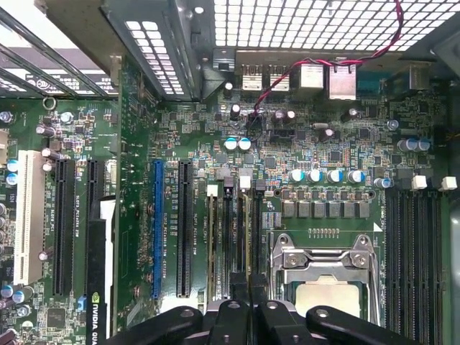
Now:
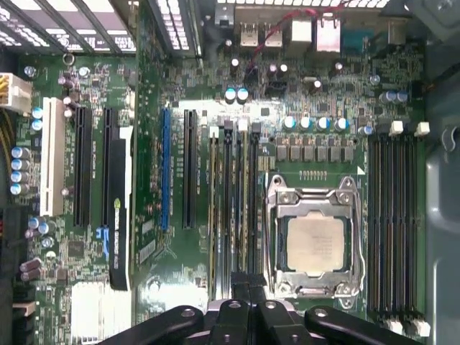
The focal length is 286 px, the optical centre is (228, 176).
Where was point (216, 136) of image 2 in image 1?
[215, 194]
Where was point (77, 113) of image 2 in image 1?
[57, 166]
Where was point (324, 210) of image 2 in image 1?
[337, 274]
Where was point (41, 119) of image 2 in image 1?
[16, 173]
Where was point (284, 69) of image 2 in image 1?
[292, 115]
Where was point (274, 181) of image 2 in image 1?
[281, 240]
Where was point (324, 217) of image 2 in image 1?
[337, 282]
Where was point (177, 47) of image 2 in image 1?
[170, 92]
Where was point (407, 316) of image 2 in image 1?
out of view
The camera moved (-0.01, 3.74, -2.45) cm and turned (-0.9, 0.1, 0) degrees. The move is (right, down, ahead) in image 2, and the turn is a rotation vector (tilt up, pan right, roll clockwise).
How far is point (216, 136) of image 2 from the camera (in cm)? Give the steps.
Same point in image 1: (215, 194)
Lens distortion: small
With the camera's turn undone = (215, 194) rotated by (0.9, -0.1, 0) degrees = (215, 189)
Parallax in y = 189 - 136 = 53 px
Pixels from centre = 189 - 176 = 13 px
Depth = (focal length * move down - pixels from centre * move ahead) / parallax = (286 * 3.74 - 13 * (-2.45)) / 53 = (1069.64 - (-31.85)) / 53 = 1101.49 / 53 = 20.8 cm
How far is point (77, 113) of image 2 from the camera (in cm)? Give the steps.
Same point in image 1: (57, 166)
Lens distortion: small
With the camera's turn undone = (57, 166) rotated by (0.9, -0.1, 0) degrees = (56, 161)
Parallax in y = 161 - 113 = 48 px
Pixels from centre = 161 - 176 = -15 px
Depth = (focal length * move down - pixels from centre * move ahead) / parallax = (286 * 3.74 - (-15) * (-2.45)) / 48 = (1069.64 - 36.75) / 48 = 1032.89 / 48 = 21.5 cm
